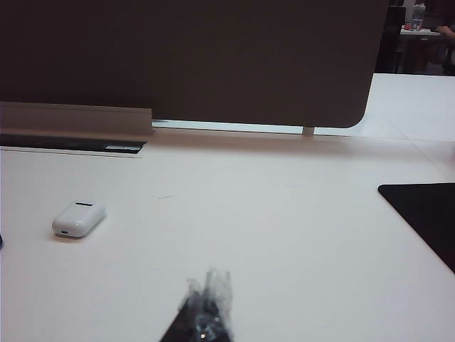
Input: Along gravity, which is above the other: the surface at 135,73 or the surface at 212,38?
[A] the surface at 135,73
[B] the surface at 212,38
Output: B
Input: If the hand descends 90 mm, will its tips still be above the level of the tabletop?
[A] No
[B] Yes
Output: B
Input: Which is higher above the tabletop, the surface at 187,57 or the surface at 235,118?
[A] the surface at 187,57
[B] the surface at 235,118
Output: A
